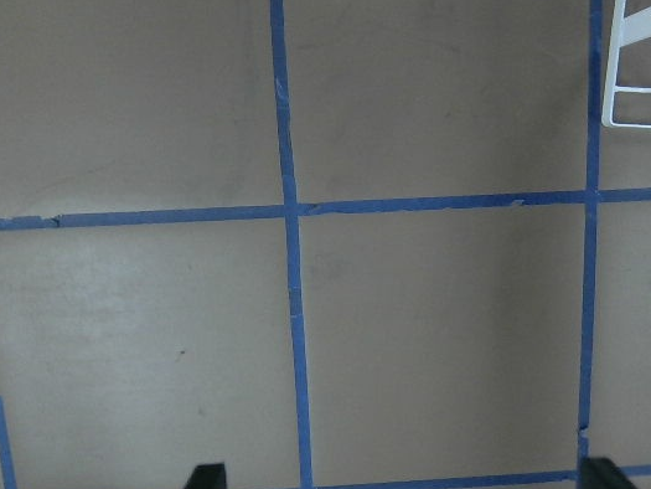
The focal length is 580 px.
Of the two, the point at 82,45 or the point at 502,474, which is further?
the point at 502,474

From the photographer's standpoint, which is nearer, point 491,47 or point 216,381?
point 491,47

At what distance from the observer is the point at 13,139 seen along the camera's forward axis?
44.8 centimetres

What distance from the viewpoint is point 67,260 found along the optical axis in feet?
1.512

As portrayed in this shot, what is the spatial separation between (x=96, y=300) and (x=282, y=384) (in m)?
0.162

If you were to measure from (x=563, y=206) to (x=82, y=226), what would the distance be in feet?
1.238

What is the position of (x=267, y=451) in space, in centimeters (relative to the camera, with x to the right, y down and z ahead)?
(-4.9, 17.4, 48.3)

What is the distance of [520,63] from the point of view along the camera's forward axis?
17.17 inches

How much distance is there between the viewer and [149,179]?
1.481 feet

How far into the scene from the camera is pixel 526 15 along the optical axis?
431mm

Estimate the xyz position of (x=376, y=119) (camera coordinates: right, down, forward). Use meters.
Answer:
(0.039, -0.095, 0.443)

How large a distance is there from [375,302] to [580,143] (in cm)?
20.4

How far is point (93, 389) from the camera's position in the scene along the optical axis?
47.7 cm

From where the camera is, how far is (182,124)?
0.445 metres

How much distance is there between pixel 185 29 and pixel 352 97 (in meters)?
0.132

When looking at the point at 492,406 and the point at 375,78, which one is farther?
the point at 492,406

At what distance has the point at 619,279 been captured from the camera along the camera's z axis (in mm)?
460

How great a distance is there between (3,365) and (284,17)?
13.86 inches

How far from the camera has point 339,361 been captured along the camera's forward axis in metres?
0.472

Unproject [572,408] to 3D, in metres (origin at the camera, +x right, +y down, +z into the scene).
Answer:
(0.210, 0.140, 0.476)

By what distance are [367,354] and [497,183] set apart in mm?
173
